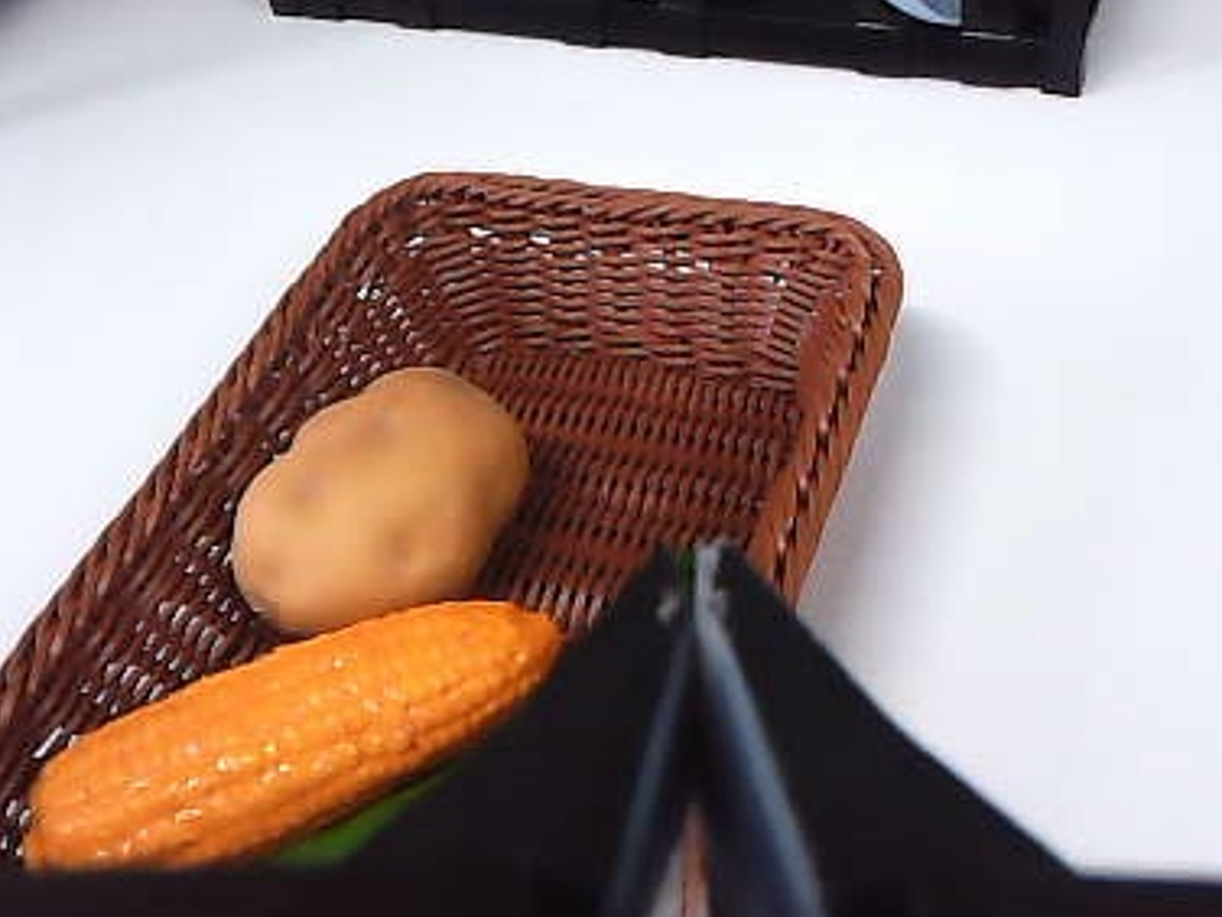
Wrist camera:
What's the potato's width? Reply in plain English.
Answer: Roughly 0.084m.
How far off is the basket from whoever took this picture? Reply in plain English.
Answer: Its depth is about 0.469m.
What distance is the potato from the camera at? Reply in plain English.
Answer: The depth is 0.391m.
